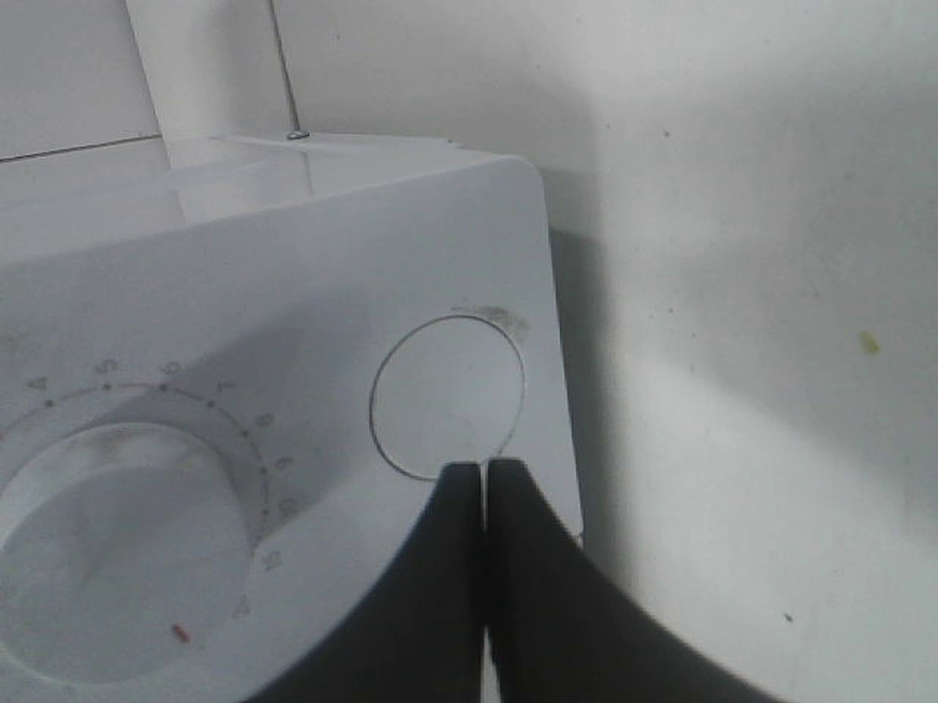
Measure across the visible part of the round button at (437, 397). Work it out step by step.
Physical span ≈ 3.5 cm
Edge pixels: (369, 422), (525, 366)
Span in pixels = √((525 - 369)² + (422 - 366)²) = 166 px
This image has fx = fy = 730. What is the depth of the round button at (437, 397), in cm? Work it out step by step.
Distance from the camera = focal length × physical span / span in pixels = 730 × 3.5 / 166 = 15.4 cm
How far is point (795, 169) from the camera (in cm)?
11.3
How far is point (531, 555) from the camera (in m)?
0.088
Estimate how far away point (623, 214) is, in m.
0.153
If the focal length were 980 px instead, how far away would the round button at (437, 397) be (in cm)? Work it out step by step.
Distance from the camera = focal length × physical span / span in pixels = 980 × 3.5 / 166 = 20.7 cm
